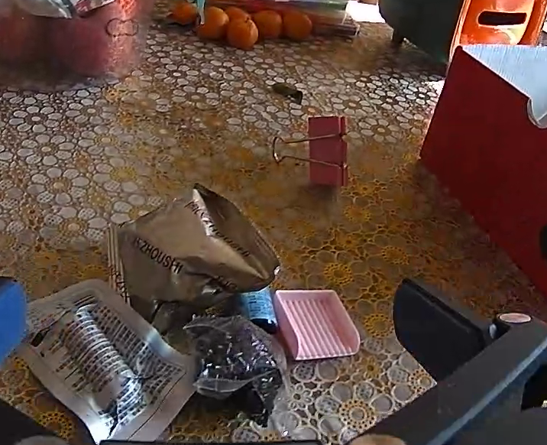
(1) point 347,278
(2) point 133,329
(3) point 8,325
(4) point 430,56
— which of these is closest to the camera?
(3) point 8,325

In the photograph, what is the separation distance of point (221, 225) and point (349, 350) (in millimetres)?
102

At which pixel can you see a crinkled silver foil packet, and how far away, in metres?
[199, 254], 0.296 metres

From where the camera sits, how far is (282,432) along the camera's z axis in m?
0.277

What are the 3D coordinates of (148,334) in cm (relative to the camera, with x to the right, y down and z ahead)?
(-6.1, 5.7, 28.0)

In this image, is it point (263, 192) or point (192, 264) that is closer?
point (192, 264)

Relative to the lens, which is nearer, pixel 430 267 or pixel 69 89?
pixel 430 267

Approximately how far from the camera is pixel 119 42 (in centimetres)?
48.6

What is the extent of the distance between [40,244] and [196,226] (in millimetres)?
110

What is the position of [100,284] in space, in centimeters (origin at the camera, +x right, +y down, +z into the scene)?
(-9.8, 3.7, 31.6)

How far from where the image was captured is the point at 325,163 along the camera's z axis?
0.424 meters

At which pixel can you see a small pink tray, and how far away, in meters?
[317,324], 0.326 meters

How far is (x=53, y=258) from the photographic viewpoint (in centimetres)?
33.3

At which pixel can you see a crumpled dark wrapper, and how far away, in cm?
(237,358), 26.8 cm

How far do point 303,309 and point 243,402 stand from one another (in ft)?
0.251

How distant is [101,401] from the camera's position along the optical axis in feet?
0.841

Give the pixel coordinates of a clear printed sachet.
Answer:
(101, 361)

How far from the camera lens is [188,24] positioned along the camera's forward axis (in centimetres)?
63.1

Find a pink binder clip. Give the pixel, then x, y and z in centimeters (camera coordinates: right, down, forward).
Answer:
(327, 150), at (4.0, -5.3, 42.3)

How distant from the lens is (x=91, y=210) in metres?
0.372

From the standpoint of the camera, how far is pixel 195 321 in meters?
0.276

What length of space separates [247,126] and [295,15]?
22.6 centimetres
